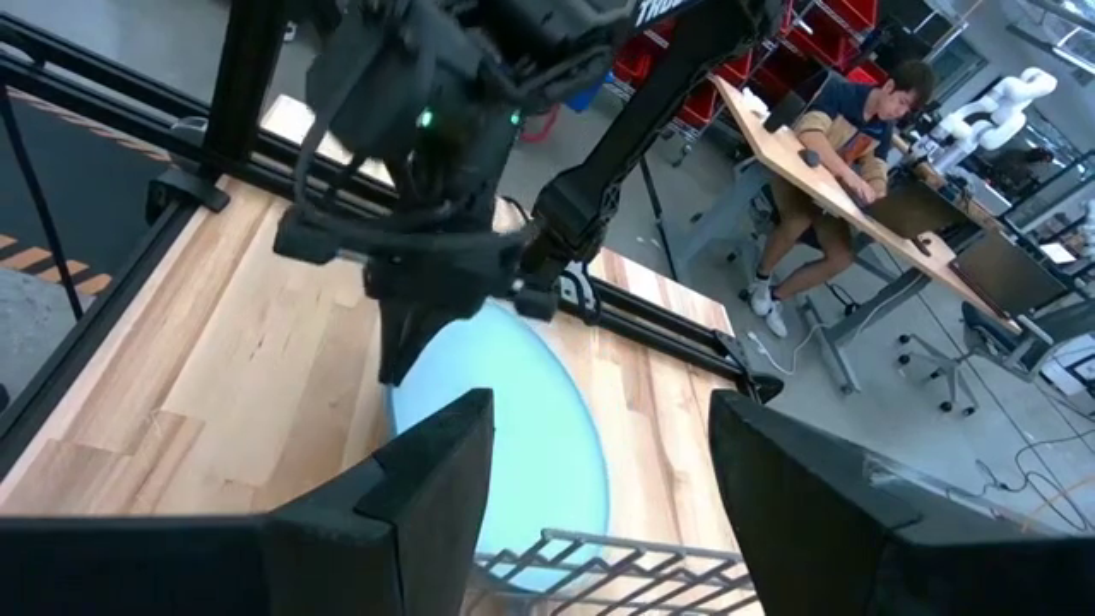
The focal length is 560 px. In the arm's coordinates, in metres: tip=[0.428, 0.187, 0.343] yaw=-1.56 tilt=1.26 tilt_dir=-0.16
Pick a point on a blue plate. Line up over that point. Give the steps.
Blue plate: at (462, 356)
Where the gripper would land: below the picture
Error right in the picture ≈ 0.046 m
Error up in the picture ≈ 0.277 m
Picture right, in the arm's axes = (cos(yaw), sin(yaw)) = (cos(-1.56), sin(-1.56)) = (0.011, -1.000)
Picture up, in the arm's axes = (-sin(yaw), cos(yaw)) = (1.000, 0.011)
Move = error right × picture right + error up × picture up = 0.046 × (0.011, -1.000) + 0.277 × (1.000, 0.011) = (0.278, -0.043) m
New position = tip + move = (0.428, 0.187) + (0.278, -0.043) = (0.706, 0.144) m
Length of the move = √(0.278² + (-0.043)²) = 0.281 m
Lined up to begin with (within 0.02 m)? 0.281 ≥ 0.02, so no
